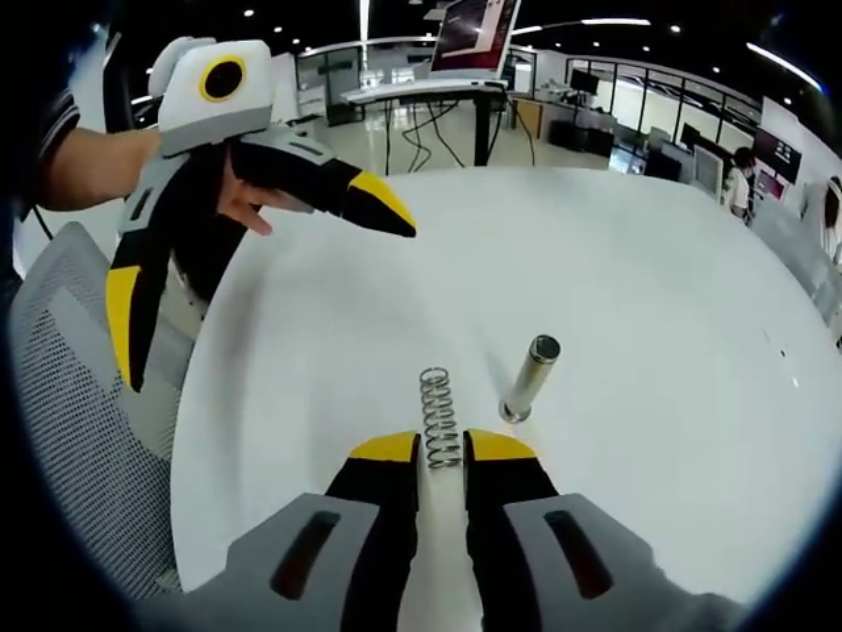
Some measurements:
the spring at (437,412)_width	0.6 in
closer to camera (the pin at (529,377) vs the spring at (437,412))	The pin
